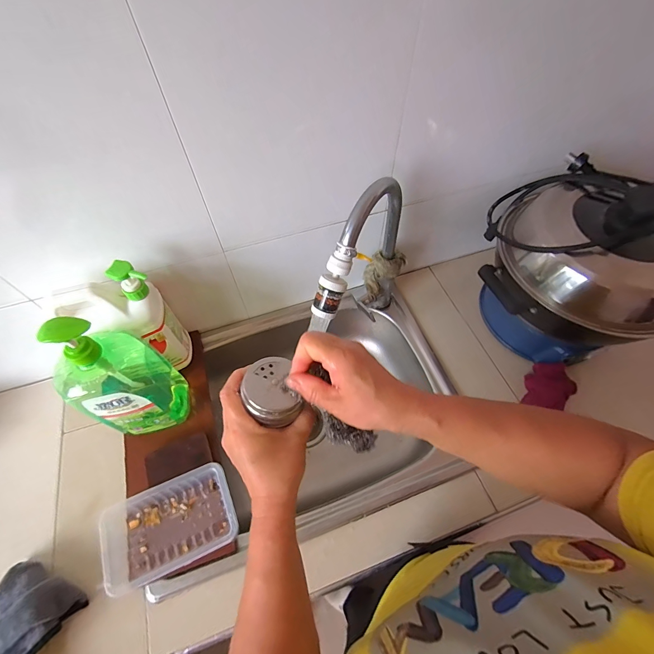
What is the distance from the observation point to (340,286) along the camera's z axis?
1.548 feet

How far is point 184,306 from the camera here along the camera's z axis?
0.653 metres

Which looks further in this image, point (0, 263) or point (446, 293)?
point (446, 293)

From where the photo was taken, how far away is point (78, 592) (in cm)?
49.5

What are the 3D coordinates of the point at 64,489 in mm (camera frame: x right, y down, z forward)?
(-454, 281, 581)

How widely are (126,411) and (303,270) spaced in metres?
0.394

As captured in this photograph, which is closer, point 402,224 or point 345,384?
point 345,384

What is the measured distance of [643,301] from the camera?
1.687 ft

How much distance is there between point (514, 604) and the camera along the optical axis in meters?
0.219

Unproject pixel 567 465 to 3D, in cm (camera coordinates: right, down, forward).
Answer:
(19.2, 11.0, 26.8)

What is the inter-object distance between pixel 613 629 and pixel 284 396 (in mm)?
246

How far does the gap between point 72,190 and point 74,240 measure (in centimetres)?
7.9

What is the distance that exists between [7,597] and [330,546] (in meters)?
0.459

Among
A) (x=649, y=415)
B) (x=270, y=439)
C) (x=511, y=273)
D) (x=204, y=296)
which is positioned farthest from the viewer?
(x=649, y=415)

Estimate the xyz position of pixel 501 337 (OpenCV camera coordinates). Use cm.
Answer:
(36.8, 2.3, 70.8)

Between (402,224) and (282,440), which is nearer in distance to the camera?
(282,440)

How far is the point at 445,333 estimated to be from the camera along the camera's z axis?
72.5cm

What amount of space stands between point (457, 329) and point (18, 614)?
33.22 inches

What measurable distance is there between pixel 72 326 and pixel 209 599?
44.6 centimetres

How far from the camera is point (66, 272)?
50.0 centimetres

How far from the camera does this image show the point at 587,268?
489 mm

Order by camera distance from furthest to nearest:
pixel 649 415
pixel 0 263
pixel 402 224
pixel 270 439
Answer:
pixel 649 415 → pixel 402 224 → pixel 0 263 → pixel 270 439

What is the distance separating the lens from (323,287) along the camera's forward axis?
0.475 m
